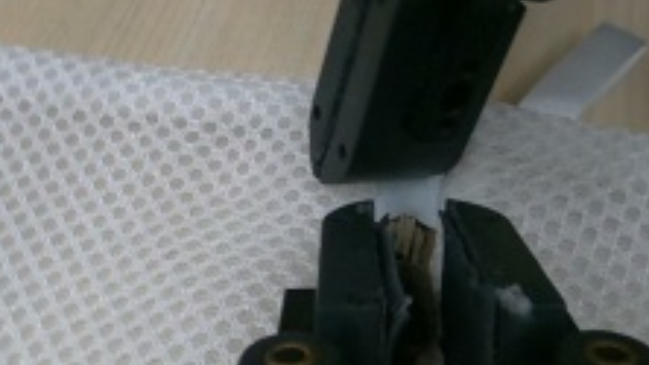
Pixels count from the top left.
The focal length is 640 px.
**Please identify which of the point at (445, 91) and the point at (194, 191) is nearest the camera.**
the point at (445, 91)

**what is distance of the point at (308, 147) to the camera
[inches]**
about 4.9 in

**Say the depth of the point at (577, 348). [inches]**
about 2.6 in

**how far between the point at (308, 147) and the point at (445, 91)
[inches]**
about 1.3 in

